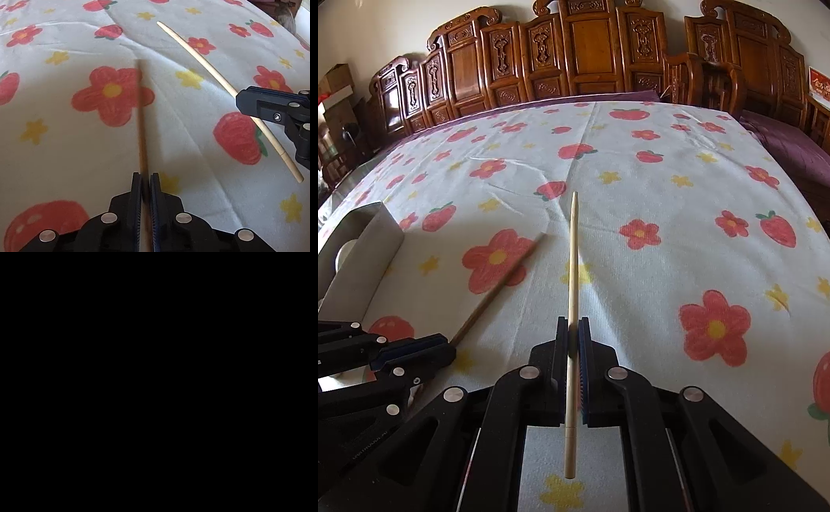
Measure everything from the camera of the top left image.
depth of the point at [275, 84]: 0.200 metres
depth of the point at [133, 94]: 0.169 metres
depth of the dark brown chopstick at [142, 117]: 0.157 metres
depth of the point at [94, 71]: 0.181 metres
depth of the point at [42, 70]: 0.178 metres
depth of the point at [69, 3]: 0.272 metres
